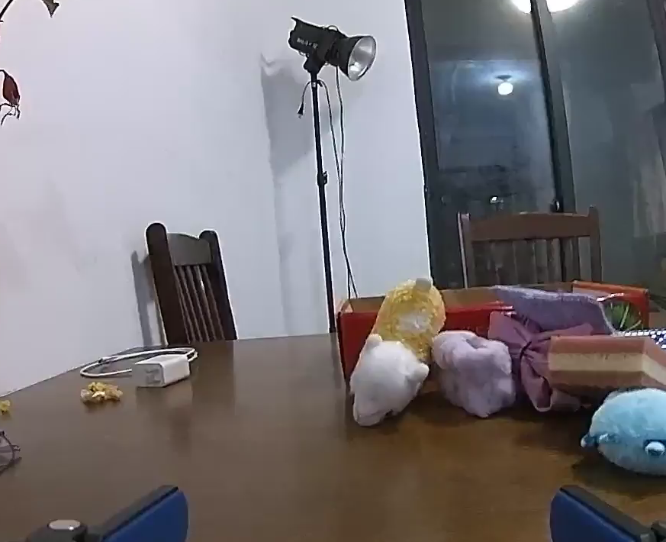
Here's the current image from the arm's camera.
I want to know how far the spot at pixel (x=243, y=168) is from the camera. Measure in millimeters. 1904 mm
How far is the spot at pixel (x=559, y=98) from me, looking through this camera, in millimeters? 2196 mm
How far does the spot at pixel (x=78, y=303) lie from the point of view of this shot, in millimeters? 878 mm
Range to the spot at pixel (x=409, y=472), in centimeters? 30.7 cm
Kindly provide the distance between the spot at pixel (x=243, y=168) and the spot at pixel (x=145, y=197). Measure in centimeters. 77.4 cm
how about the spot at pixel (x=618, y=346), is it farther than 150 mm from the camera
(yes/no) Yes
